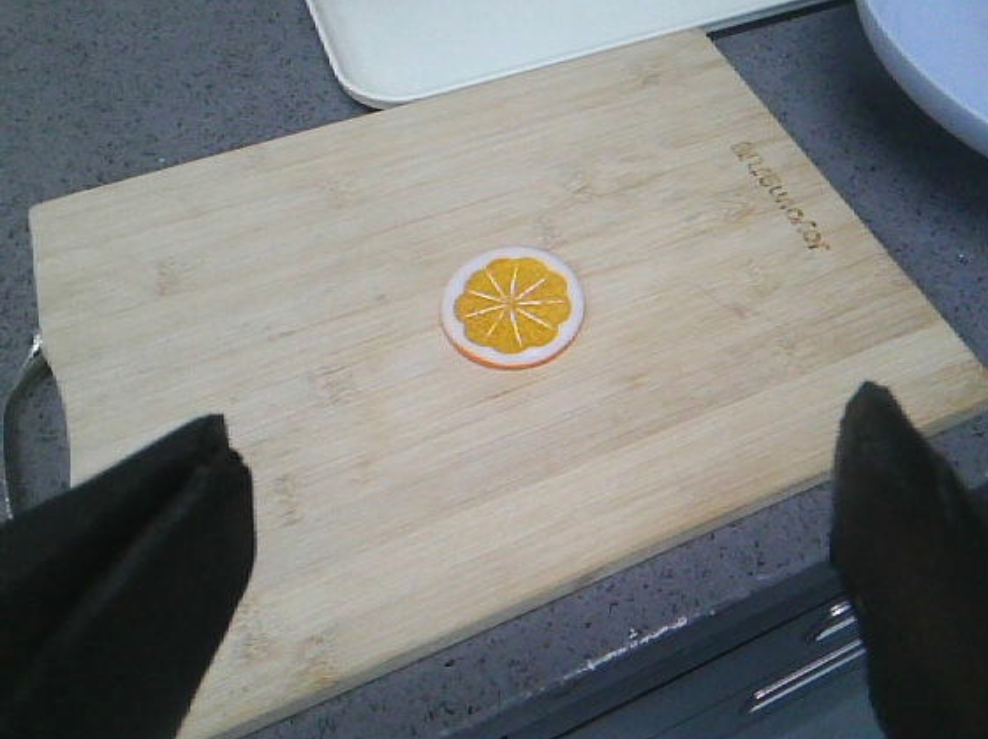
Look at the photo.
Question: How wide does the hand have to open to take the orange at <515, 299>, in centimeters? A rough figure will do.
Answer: 6 cm, roughly.

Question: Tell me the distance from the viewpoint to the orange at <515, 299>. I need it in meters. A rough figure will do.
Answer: 0.34 m, roughly.

